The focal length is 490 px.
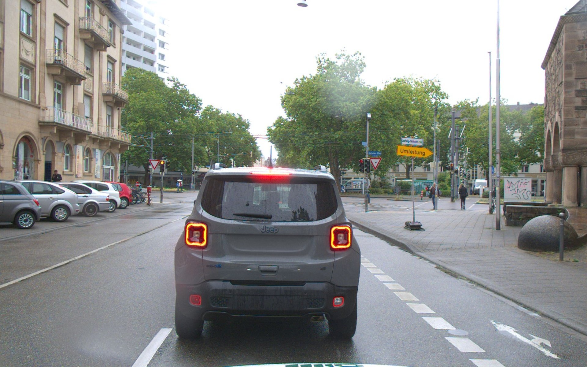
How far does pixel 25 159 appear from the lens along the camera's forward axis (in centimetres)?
2994

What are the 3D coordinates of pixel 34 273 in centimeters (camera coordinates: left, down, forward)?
(448, 151, 838)

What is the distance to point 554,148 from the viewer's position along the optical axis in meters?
19.4

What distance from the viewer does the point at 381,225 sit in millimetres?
18081

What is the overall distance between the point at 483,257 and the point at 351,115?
197 ft

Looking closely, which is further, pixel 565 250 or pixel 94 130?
pixel 94 130

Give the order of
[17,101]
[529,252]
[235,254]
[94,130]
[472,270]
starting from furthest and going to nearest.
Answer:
[94,130] > [17,101] > [529,252] > [472,270] > [235,254]

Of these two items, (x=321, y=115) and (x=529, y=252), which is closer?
(x=529, y=252)

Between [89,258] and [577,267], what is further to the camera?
[89,258]

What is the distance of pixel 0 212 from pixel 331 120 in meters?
62.2

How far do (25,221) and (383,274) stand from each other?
12924mm

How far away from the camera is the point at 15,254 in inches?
434

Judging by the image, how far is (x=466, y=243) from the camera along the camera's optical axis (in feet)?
40.7

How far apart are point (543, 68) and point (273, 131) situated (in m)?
54.2

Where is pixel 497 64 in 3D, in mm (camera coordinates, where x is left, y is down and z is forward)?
(-6334, -3524, 15676)

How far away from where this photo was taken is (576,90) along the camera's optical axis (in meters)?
16.3

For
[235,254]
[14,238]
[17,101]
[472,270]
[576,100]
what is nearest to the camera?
[235,254]

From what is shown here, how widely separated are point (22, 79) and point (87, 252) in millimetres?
21498

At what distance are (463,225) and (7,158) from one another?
2316 centimetres

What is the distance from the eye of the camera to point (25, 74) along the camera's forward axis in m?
29.3

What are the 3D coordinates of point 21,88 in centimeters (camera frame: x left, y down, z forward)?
(1612, -509, 2874)

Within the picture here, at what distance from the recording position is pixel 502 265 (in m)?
9.59

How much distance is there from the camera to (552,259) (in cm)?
1010
